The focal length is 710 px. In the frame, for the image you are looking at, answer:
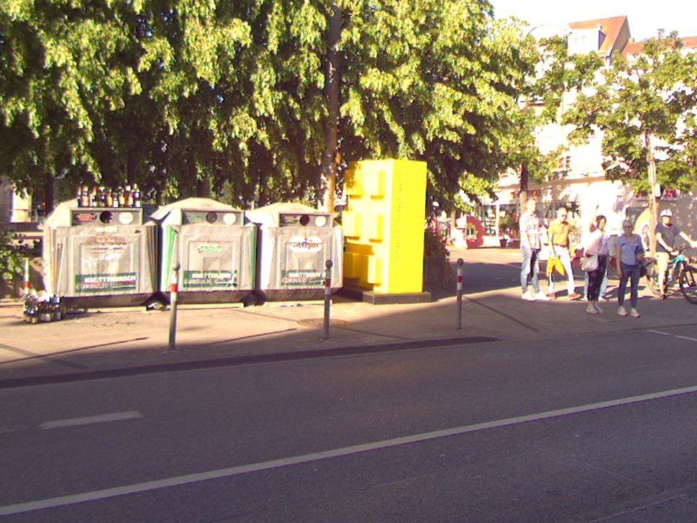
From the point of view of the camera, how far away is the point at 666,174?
24.1m

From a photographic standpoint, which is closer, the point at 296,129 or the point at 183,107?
the point at 183,107

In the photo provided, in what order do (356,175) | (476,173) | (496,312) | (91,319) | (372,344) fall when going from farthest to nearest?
(476,173) → (356,175) → (496,312) → (91,319) → (372,344)

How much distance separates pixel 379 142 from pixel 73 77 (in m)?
5.96

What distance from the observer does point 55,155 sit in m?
10.9

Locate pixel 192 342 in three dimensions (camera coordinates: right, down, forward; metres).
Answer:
(-1.95, 0.96, 8.88)

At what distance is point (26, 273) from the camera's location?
10755 mm

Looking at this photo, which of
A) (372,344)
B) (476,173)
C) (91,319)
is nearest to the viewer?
(372,344)

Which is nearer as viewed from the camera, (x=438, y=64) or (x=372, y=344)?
(x=372, y=344)

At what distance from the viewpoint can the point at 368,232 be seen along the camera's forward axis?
1259 cm

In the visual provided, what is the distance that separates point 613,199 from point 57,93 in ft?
89.3

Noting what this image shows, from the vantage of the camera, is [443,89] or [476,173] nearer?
[443,89]

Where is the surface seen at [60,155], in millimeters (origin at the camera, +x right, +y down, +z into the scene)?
(-4550, -1614, 11051)

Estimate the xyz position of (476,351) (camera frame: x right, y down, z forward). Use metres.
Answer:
(1.61, 1.08, 9.02)

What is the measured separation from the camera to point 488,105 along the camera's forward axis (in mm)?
13356

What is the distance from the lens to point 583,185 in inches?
1361

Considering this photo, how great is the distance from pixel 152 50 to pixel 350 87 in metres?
4.14

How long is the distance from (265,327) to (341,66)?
18.5 ft

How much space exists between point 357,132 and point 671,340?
633 centimetres

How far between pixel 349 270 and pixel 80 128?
5.32 m

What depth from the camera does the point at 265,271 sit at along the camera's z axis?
11.3 meters

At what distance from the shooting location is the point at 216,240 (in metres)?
10.8

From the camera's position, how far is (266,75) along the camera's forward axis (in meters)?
11.4
